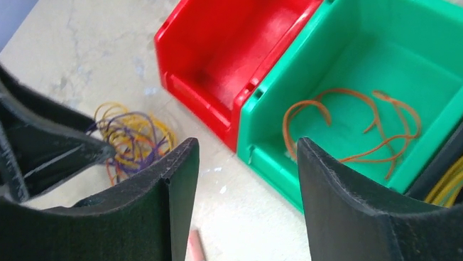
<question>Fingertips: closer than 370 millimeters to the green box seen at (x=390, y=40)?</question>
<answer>yes</answer>
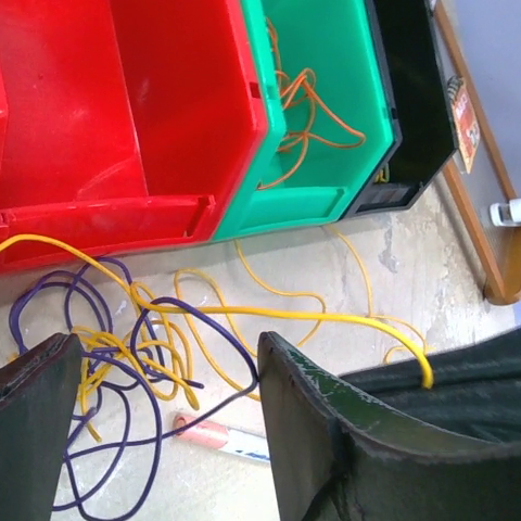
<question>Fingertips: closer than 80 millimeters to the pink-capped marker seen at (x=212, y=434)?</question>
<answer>no</answer>
